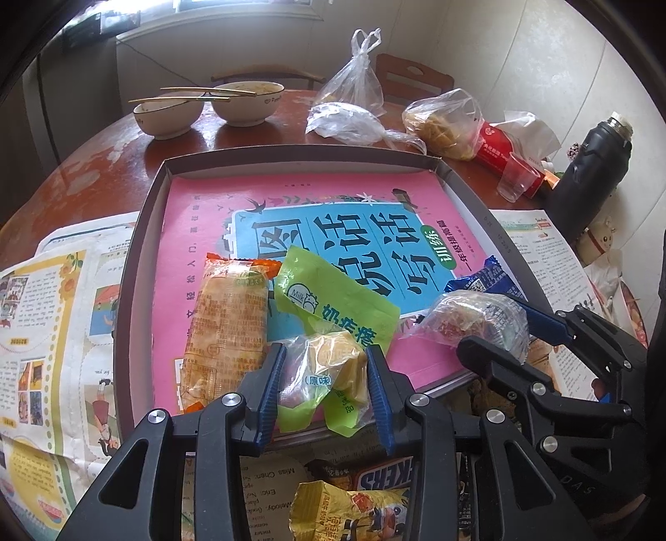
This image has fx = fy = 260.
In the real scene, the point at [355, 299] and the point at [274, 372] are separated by 6.6cm, point to point.
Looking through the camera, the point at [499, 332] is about 11.2cm away.
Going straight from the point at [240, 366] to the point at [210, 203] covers 14.7cm.
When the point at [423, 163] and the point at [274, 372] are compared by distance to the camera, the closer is the point at [274, 372].
